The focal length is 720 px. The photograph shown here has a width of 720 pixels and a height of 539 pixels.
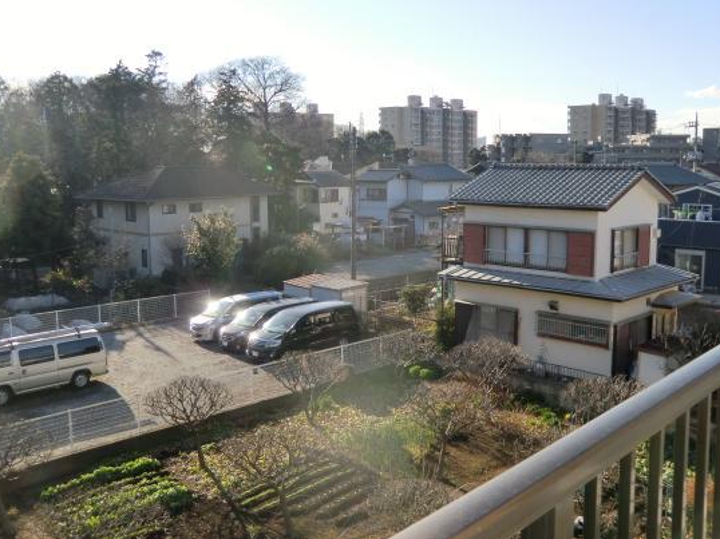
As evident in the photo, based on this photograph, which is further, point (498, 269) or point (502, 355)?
point (498, 269)

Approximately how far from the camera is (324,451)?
8.61 meters

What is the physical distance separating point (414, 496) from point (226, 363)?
7.10m

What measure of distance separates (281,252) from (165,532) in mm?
13053

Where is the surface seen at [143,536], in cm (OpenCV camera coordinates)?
(-215, 267, 721)

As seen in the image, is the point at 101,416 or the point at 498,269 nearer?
the point at 101,416

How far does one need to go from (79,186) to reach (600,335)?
63.0 feet

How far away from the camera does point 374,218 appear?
30.0 m

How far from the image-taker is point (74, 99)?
91.1 feet

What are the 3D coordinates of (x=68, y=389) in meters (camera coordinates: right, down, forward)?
(-4.78, 1.97, 11.86)

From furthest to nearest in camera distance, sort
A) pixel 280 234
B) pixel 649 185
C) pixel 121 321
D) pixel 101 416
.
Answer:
pixel 280 234
pixel 121 321
pixel 649 185
pixel 101 416

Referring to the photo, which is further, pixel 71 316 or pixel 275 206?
pixel 275 206

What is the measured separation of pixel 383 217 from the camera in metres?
30.0

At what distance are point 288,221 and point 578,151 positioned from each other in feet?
54.4

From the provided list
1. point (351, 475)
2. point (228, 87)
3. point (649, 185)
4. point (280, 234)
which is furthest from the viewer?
point (228, 87)

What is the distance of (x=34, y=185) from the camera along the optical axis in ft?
60.9

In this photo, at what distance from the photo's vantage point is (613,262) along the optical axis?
1296cm

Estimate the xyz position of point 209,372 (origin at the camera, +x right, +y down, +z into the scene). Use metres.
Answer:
(-2.59, 1.78, 12.41)

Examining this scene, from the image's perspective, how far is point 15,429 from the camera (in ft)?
28.6

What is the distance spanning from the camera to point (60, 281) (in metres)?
18.2

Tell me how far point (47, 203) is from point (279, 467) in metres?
13.9

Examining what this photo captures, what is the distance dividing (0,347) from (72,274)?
793 cm

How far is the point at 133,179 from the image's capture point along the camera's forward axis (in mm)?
22174
